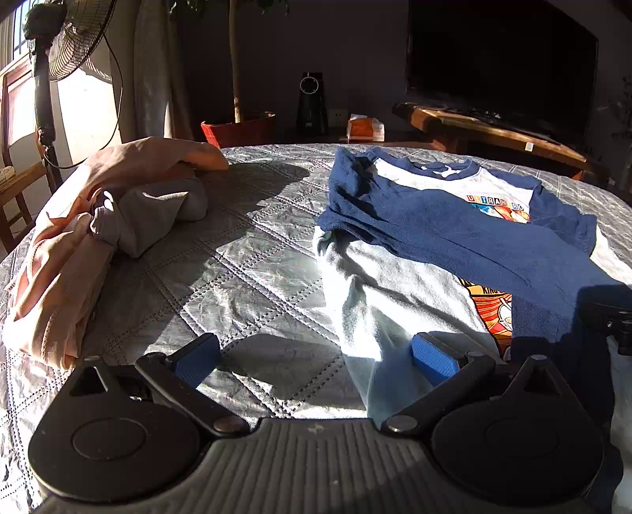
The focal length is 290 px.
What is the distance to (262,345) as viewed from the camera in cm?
15.4

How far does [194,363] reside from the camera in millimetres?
111

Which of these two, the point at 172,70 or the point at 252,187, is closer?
the point at 252,187

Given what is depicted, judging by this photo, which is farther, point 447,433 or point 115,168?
point 115,168

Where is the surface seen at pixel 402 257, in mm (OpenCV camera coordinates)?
(65, -9, 211)

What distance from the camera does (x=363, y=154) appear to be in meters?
0.373

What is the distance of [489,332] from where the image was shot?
15.4 centimetres

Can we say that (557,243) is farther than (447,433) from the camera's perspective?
Yes

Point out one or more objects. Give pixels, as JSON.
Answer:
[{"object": "fan", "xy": [51, 59]}]

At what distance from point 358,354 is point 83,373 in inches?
4.70

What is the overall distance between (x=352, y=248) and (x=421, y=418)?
166 millimetres

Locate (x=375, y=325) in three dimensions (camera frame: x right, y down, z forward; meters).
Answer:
(0.033, 0.030, 0.153)

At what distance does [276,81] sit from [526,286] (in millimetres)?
1181

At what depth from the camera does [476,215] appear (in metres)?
0.267

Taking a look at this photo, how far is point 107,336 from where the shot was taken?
0.493 ft

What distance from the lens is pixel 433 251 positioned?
0.212 meters

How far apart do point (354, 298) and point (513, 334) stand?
4.02 inches

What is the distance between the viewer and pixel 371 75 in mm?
1028
